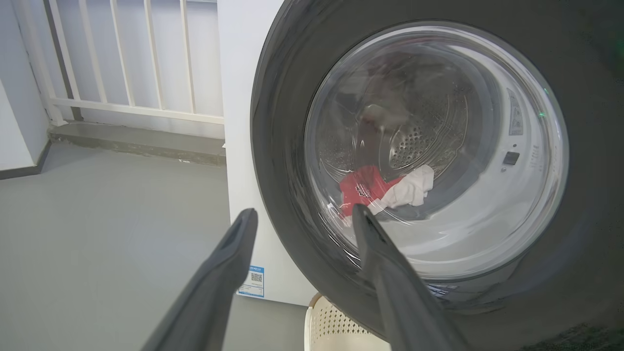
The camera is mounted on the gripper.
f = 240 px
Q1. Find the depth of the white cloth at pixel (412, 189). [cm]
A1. 45.5 cm

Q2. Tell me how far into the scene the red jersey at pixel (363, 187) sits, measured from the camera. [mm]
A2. 461 mm

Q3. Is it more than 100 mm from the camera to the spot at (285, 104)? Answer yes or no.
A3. yes

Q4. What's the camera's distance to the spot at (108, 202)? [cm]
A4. 86.1 cm

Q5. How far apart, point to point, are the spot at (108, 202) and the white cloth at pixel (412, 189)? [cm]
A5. 102.0 cm

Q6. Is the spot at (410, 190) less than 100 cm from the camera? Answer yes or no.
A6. yes

